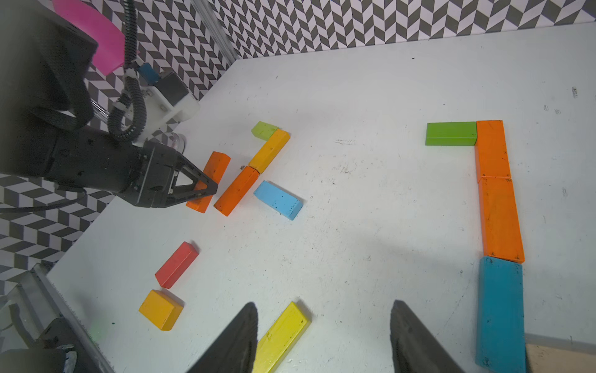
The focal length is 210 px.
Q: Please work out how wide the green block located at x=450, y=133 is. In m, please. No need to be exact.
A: The green block located at x=450, y=133: about 0.03 m.
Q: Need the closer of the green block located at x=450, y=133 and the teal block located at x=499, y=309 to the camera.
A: The teal block, it seems.
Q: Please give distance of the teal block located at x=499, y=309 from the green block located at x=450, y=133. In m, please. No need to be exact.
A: About 0.20 m, straight-line.
